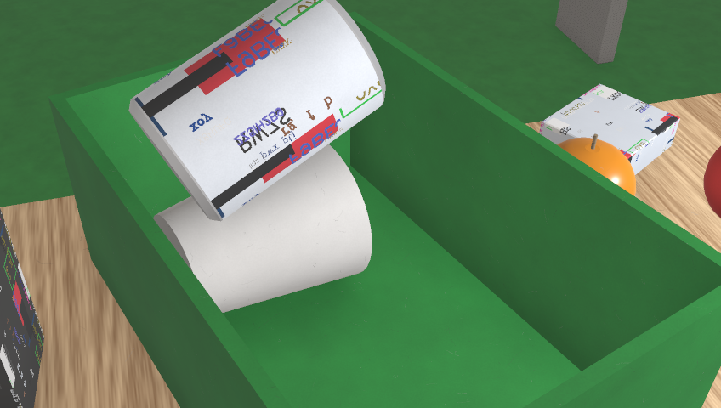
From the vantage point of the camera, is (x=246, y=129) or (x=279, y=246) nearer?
(x=246, y=129)

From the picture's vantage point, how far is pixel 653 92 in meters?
2.293

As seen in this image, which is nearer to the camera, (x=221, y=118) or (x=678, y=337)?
(x=678, y=337)

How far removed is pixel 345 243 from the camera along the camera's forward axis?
43.6cm

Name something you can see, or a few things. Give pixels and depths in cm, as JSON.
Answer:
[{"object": "cup", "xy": [277, 235], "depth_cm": 41.8}, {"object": "can", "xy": [261, 101], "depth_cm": 36.3}]

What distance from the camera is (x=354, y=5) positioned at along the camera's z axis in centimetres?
271.7

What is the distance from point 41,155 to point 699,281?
6.284 feet

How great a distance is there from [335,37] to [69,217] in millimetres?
262

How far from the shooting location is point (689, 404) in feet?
1.192

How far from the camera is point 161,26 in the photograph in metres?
2.566

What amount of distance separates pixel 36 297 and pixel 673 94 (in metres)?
2.149

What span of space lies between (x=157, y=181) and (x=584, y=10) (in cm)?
218.3

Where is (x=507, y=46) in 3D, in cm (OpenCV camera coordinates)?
(46.5, -50.0, 250.1)

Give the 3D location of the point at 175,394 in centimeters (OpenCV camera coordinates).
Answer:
(-9.7, 10.0, 41.4)

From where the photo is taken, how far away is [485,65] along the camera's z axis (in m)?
2.403

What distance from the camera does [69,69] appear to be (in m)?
2.339

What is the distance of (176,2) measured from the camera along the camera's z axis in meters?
2.709

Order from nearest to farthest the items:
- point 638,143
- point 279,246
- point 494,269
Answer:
point 279,246 → point 494,269 → point 638,143
